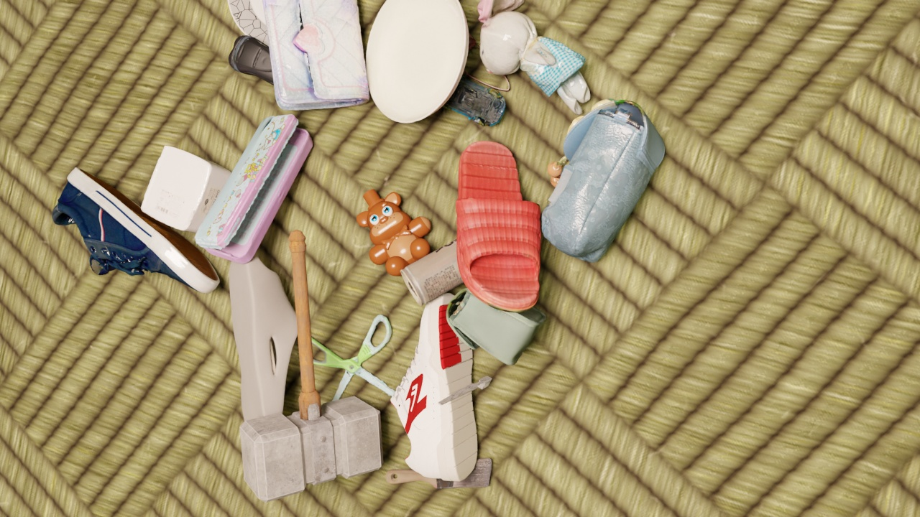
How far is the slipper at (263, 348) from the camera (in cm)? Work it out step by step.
Edge pixels: (257, 257), (274, 414)
True span across the view ~ 21.9 cm
Apparent span = sqrt((274 - 257)**2 + (414 - 257)**2) = 158 px
Focal length ~ 660 px
Distance from the camera = focal length * true span / apparent span = 660 * 21.9 / 158 = 91.5 cm
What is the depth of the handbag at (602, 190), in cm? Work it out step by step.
Edge pixels: (637, 105), (555, 247)
True span across the view ~ 19.8 cm
Apparent span = sqrt((637 - 555)**2 + (247 - 105)**2) = 164 px
Distance from the camera = focal length * true span / apparent span = 660 * 19.8 / 164 = 79.7 cm
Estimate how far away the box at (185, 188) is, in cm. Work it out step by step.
Edge pixels: (199, 156), (166, 225)
True span across the view ~ 11.1 cm
Apparent span = sqrt((199 - 166)**2 + (225 - 156)**2) = 76 px
Distance from the camera = focal length * true span / apparent span = 660 * 11.1 / 76 = 96.4 cm
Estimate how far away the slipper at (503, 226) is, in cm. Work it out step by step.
Edge pixels: (496, 142), (501, 309)
True span across the view ~ 20.1 cm
Apparent span = sqrt((501 - 496)**2 + (309 - 142)**2) = 167 px
Distance from the camera = focal length * true span / apparent span = 660 * 20.1 / 167 = 79.4 cm
